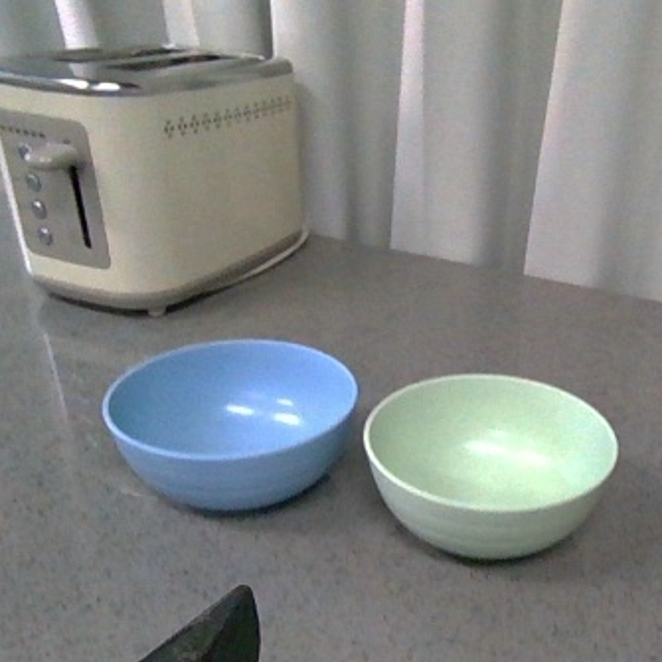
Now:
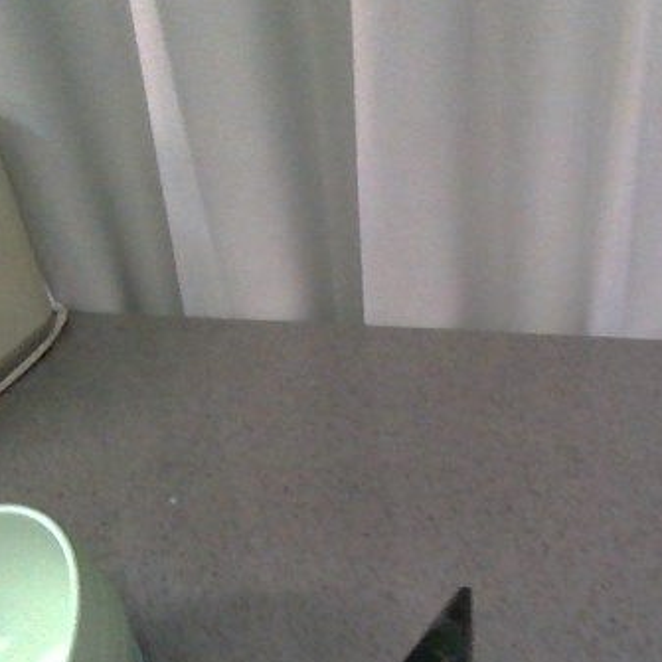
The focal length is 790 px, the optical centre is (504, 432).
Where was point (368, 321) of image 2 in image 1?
[526, 272]
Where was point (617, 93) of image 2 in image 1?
out of view
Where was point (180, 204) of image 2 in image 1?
[406, 161]
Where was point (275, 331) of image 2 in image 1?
[455, 267]
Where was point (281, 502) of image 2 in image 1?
[443, 362]
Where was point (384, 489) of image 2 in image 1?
[517, 368]
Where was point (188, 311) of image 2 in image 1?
[393, 245]
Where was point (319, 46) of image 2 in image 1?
[530, 57]
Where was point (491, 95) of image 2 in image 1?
[651, 107]
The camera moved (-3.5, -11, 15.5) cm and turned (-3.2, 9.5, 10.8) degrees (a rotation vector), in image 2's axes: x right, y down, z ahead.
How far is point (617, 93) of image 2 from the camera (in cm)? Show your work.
In image 1: out of view, so can't triangulate
Depth by eye ≈ 52.0 cm
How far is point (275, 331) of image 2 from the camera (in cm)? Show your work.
In image 1: (455, 267)
Lens distortion: small
Without the rotation = (455, 267) rotated by (3.2, -9.5, -10.8) degrees = (284, 241)
Parallax in y = 241 − 331 = -90 px
Pixels from centre = 241 − 432 = -191 px
Depth = (focal length × move down − pixels from centre × move ahead) / parallax = (790 × (-11) − (-191) × 15.5) / (-90) = (-8690 − (-2960.5)) / (-90) = -5729.5 / (-90) = 63.7 cm
